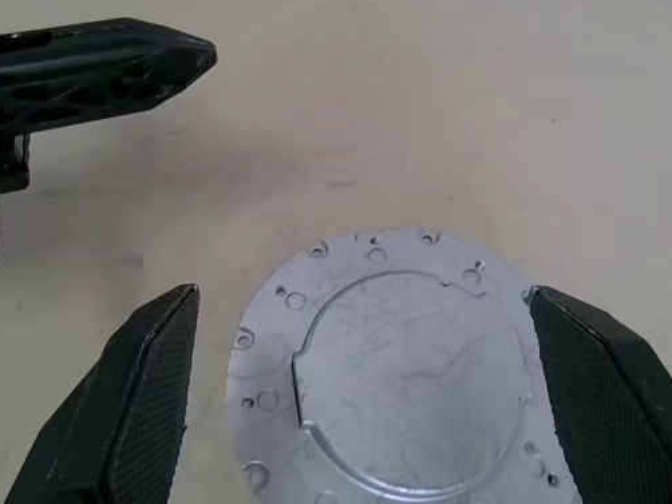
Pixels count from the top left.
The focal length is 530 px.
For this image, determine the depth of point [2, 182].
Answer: Roughly 0.164 meters
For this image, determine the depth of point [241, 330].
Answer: Roughly 0.148 meters
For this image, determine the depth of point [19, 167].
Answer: Roughly 0.166 meters
